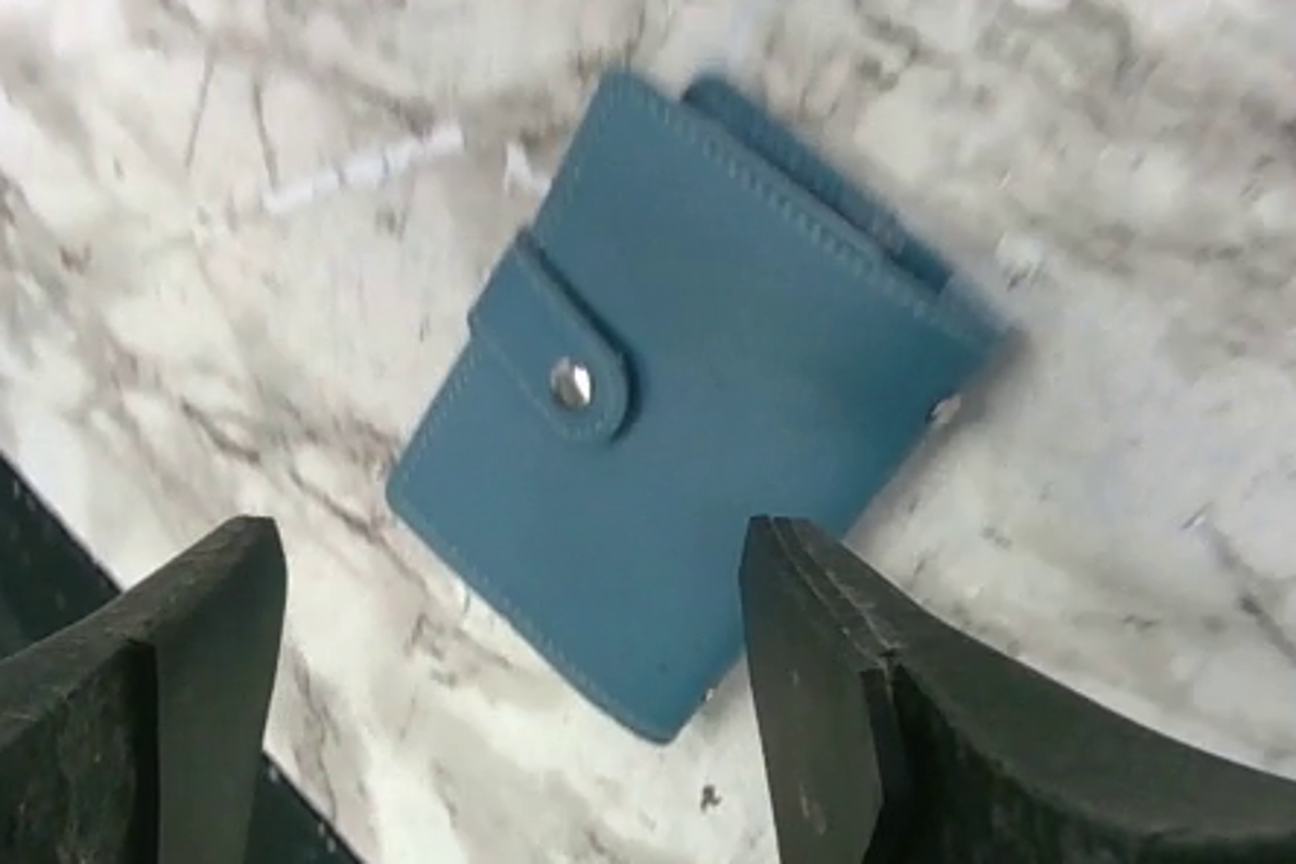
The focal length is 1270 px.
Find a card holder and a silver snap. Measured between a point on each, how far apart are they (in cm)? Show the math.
Card holder: pixel (731, 340), depth ≈ 21.3 cm
Silver snap: pixel (576, 389), depth ≈ 22.8 cm
Difference in the image plane ≈ 2.7 cm
Depth difference = 22.8 - 21.3 = 1.5 cm
Straight-line distance = √(difference in the image plane² + depth difference²) = √(2.7² + 1.5²) = 3.1 cm
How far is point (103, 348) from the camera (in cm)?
34.5
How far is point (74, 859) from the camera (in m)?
0.084
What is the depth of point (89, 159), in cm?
33.5
